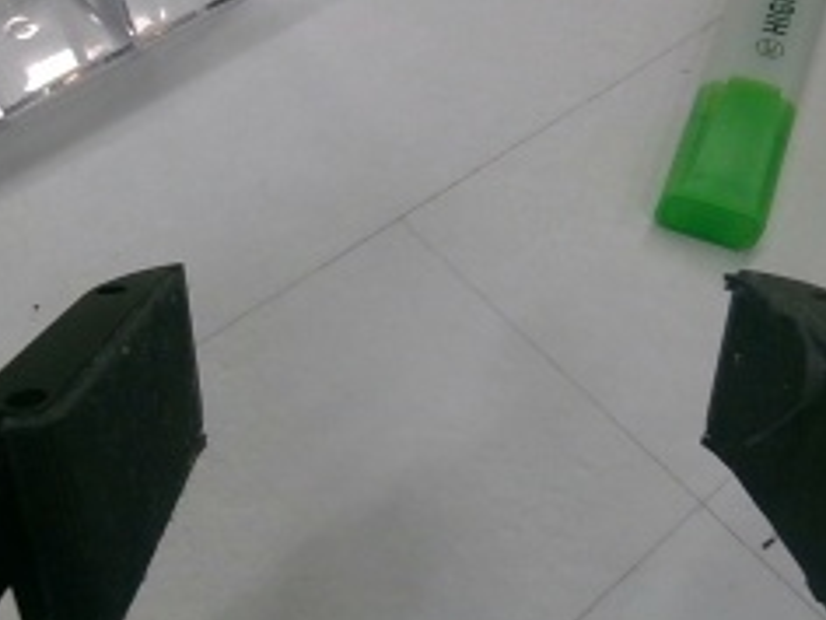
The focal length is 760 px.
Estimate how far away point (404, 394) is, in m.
0.157
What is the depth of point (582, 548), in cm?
14.1
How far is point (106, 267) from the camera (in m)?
0.173
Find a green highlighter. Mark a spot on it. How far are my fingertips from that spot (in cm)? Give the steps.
Where the fingertips would meet: pixel (439, 356), depth ≈ 10.8 cm
Green highlighter: pixel (712, 208), depth ≈ 17.0 cm
Ahead = object depth - fingertip depth = 17.0 - 10.8 = 6.2 cm
Right of the fingertips ≈ 6.4 cm
Down from the fingertips ≈ -3.6 cm
Distance = sqrt(ahead^2 + right^2 + down^2) = sqrt(6.2^2 + 6.4^2 + (-3.6)^2) = 9.6 cm
